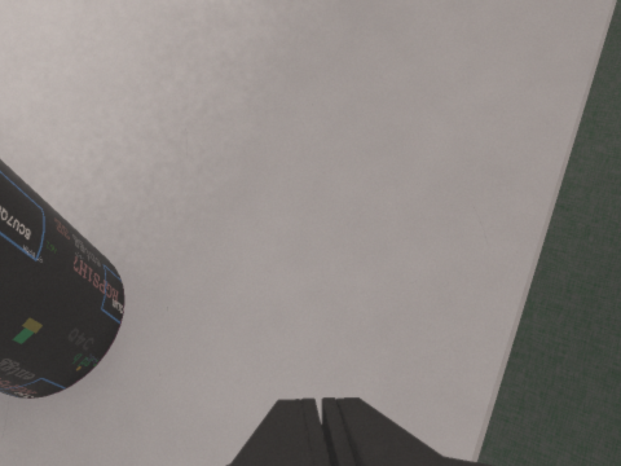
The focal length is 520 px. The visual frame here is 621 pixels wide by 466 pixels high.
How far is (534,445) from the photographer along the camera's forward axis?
966 millimetres

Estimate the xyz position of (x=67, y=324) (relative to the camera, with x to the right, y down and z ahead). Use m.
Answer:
(-0.094, 0.035, 0.197)

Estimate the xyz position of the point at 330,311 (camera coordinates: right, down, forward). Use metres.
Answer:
(0.008, 0.033, 0.224)

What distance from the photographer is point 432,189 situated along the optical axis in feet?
0.808

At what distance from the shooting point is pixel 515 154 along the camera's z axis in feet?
0.816

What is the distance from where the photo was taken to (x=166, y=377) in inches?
8.67

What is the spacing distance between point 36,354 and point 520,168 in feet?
0.716

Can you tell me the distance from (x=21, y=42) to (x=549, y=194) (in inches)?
13.75

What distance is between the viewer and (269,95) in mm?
292

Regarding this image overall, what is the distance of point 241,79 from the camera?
302 mm

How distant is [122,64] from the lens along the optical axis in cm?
32.6

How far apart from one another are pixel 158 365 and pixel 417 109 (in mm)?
176

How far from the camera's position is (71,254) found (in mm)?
198

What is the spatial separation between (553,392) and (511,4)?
89.2 centimetres

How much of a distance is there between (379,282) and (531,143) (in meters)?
0.099

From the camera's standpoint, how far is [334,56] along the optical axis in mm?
299

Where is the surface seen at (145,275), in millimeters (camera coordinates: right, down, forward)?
(-79, 20, 247)
